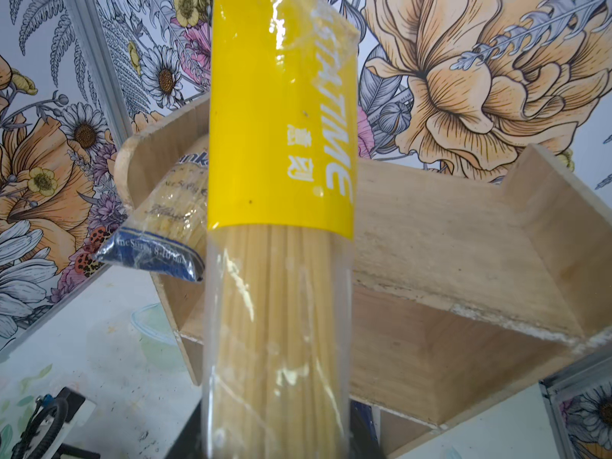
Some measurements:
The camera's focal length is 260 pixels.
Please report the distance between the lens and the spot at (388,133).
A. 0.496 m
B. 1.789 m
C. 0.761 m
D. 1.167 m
A
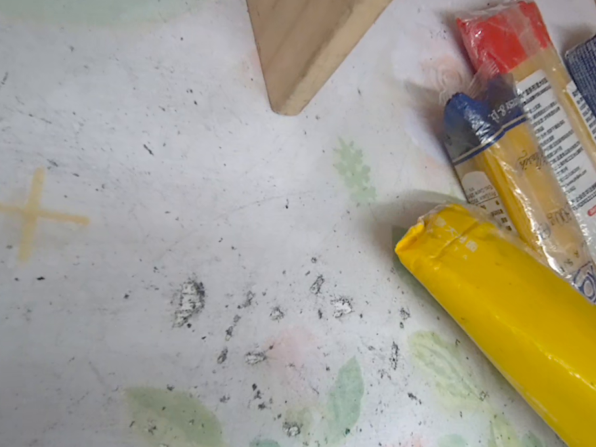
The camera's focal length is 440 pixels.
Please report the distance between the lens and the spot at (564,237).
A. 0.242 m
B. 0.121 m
A
